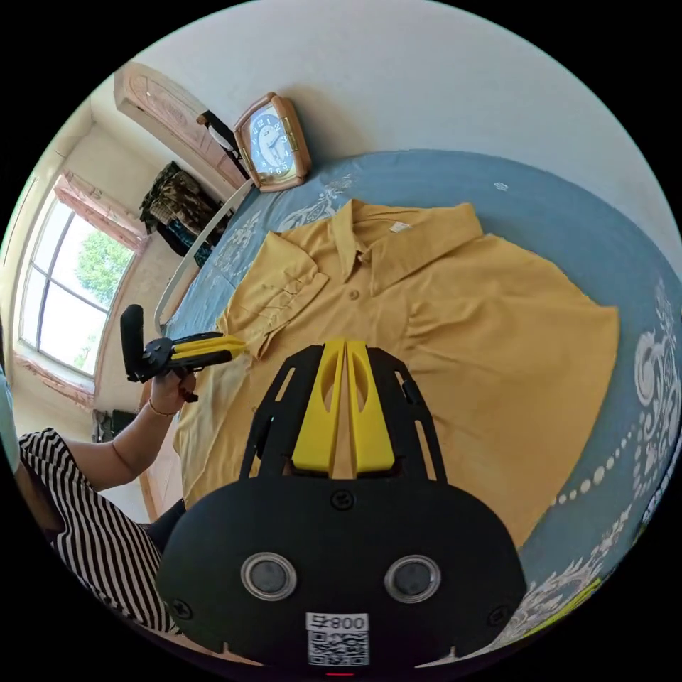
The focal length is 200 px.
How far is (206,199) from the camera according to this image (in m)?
1.51

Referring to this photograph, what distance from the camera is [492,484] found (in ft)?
0.45

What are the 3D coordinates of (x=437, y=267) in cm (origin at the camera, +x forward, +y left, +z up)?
(24.0, -13.0, 10.8)

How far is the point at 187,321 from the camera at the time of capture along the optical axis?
689 millimetres

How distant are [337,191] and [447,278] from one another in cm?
43.5

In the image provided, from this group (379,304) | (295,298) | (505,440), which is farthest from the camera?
(295,298)

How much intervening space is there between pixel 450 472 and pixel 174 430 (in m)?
0.73

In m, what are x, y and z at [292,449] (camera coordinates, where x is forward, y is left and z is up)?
(0.063, 0.017, -0.035)

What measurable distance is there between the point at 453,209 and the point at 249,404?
470 millimetres

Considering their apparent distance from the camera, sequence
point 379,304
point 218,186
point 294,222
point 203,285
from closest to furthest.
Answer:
point 379,304, point 294,222, point 203,285, point 218,186

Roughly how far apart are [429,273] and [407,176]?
32.2 cm

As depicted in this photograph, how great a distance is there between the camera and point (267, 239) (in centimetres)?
49.0

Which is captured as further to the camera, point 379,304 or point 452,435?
point 379,304

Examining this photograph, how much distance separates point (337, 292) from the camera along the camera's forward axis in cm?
32.9

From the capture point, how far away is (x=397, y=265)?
261 millimetres

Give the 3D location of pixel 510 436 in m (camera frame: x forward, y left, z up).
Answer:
(0.148, -0.172, -0.091)

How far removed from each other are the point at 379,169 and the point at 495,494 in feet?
2.28

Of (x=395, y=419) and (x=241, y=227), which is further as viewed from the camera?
(x=241, y=227)

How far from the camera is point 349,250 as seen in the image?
31.4 cm

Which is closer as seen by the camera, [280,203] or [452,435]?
[452,435]

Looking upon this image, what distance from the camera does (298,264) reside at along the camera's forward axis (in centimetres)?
39.5

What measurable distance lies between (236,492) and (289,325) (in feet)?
1.08

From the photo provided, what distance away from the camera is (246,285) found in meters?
0.48
